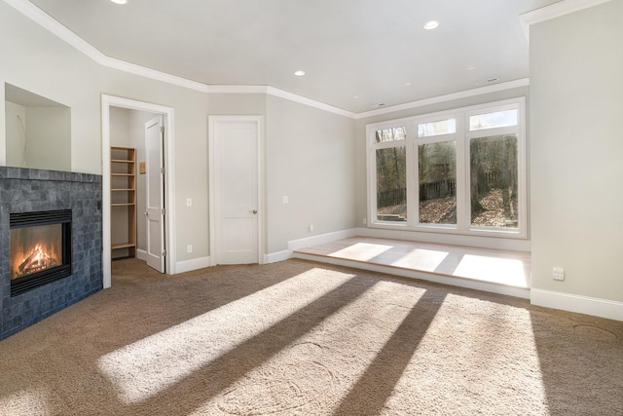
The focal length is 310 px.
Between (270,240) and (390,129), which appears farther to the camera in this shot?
(390,129)

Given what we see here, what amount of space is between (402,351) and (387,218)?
486cm

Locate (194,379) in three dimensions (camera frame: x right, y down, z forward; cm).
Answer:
(-77, 112, 202)

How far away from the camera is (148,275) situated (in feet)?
15.3

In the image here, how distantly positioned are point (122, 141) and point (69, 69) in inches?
104

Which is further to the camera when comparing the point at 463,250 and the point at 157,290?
the point at 463,250

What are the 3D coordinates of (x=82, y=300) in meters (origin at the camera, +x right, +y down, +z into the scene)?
(-2.63, 1.06, 3.54)

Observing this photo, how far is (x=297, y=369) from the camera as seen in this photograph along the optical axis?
83.4 inches

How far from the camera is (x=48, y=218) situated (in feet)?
10.2

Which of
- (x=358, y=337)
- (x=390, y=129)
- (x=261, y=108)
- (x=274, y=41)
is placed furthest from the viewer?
(x=390, y=129)

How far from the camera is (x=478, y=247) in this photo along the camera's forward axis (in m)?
5.64

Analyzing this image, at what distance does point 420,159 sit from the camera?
649 centimetres

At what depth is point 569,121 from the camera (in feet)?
9.78

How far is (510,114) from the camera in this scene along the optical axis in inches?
213

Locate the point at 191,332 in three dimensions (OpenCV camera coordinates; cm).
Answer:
(-105, 109, 270)

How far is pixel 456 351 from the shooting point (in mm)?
2328

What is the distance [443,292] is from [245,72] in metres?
4.03

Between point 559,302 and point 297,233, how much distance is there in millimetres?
3920

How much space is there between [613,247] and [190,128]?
536 centimetres

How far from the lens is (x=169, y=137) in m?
4.63

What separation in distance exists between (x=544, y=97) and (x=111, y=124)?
671 cm

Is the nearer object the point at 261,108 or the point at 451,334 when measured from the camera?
the point at 451,334

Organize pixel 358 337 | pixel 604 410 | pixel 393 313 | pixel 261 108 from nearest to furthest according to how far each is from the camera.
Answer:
pixel 604 410, pixel 358 337, pixel 393 313, pixel 261 108
